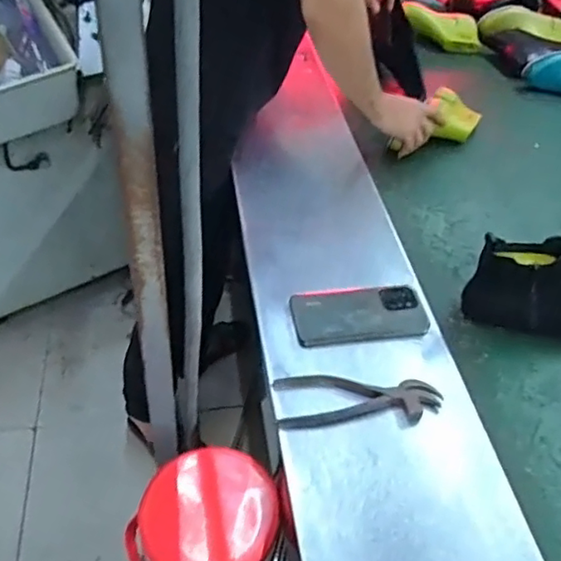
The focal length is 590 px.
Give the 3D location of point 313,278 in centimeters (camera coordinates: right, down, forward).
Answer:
(4.5, -0.3, 82.1)

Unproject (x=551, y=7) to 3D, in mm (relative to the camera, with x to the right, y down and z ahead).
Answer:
(724, -730, 1588)

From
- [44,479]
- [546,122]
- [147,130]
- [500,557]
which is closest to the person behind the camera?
[147,130]

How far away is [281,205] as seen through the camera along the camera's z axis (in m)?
0.946

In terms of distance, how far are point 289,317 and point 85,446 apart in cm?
89.4

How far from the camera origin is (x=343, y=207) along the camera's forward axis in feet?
3.142

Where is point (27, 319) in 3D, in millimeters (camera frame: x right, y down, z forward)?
(-716, 112, 1684)

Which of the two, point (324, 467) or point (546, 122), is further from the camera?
point (546, 122)

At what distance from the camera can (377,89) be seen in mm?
966

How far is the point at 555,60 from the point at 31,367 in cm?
152.5

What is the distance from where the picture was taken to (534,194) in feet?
3.410

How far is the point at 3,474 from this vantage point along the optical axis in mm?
1429

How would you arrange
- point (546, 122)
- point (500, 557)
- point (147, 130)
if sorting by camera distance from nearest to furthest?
point (147, 130)
point (500, 557)
point (546, 122)

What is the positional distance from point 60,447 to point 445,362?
1082 millimetres

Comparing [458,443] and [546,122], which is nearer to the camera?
[458,443]

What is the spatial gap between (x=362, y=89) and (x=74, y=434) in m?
1.066

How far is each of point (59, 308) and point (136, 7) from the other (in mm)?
1439

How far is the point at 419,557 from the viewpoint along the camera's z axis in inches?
22.26

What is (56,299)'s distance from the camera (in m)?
1.681

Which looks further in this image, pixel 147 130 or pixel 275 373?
pixel 275 373

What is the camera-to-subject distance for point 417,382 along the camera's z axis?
2.296 ft

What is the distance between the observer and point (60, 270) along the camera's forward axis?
1.618 meters

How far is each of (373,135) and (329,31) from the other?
0.371m
